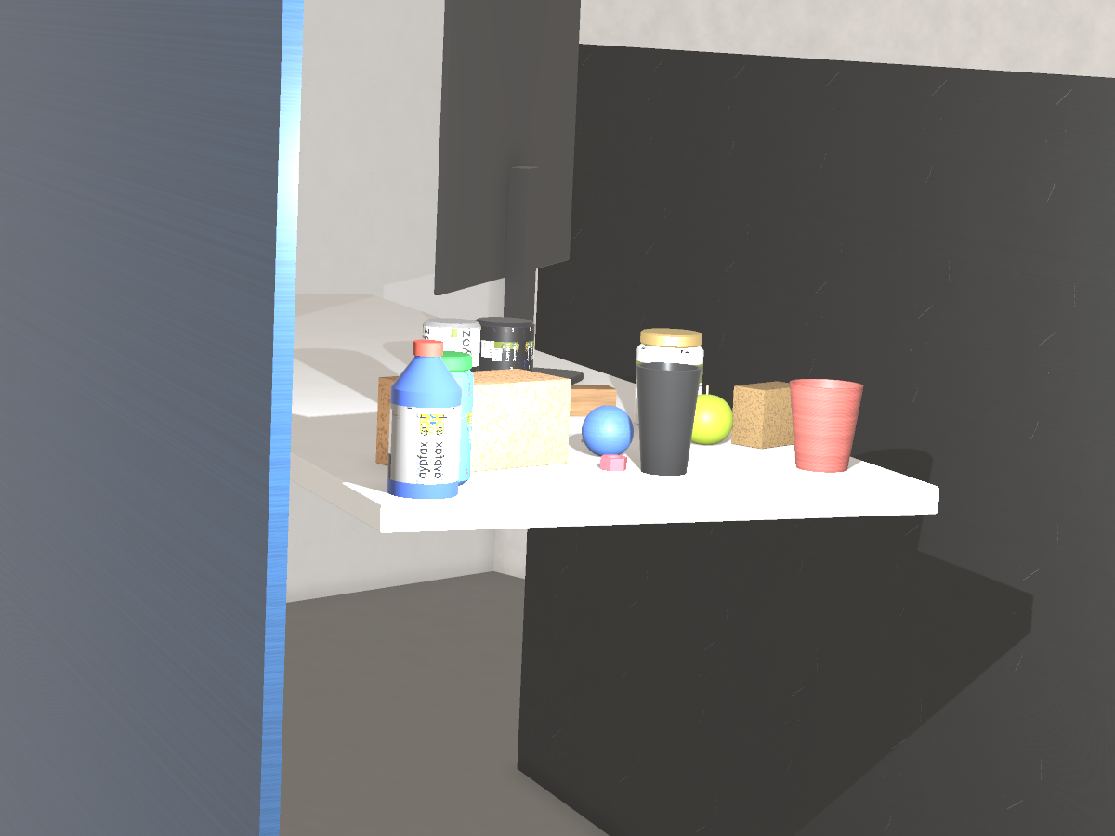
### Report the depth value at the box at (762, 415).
Close to 10.1 ft.

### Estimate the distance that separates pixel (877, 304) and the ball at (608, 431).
Just about 2.6 ft.

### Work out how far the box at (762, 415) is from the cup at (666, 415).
I'd say 0.8 ft.

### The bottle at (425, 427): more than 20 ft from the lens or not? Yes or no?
no

